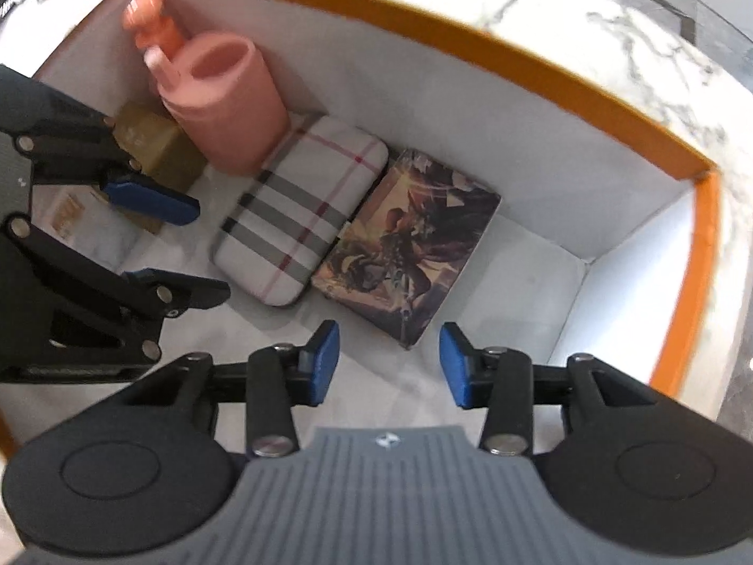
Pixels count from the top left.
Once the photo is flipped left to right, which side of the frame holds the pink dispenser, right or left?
right
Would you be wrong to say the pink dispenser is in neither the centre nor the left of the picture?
yes
